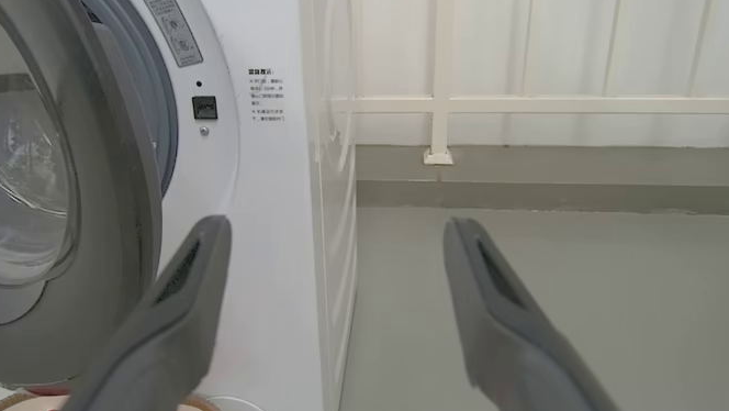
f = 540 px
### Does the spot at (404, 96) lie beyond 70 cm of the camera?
yes

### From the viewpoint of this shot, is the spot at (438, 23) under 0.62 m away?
no

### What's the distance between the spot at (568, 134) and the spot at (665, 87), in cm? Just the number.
25.8

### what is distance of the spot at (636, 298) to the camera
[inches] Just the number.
40.3

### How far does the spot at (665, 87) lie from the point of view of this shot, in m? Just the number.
1.420

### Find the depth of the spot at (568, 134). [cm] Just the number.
154.5

